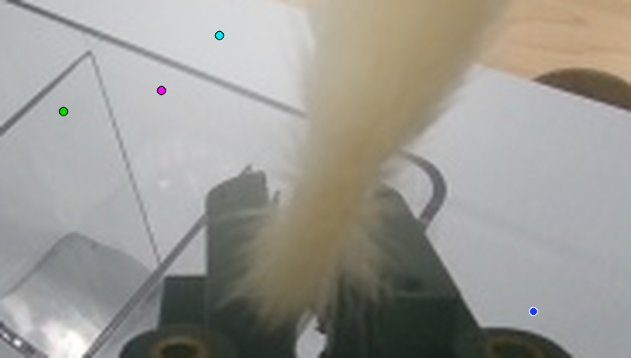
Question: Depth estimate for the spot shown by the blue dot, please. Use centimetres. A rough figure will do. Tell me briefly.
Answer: 22 centimeters or so.

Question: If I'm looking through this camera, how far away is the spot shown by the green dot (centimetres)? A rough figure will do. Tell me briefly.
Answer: Its depth is about 16 centimeters.

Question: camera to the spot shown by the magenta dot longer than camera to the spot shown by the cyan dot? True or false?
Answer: false

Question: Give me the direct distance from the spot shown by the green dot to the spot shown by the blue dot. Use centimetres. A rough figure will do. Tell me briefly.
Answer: About 15 centimeters, straight-line.

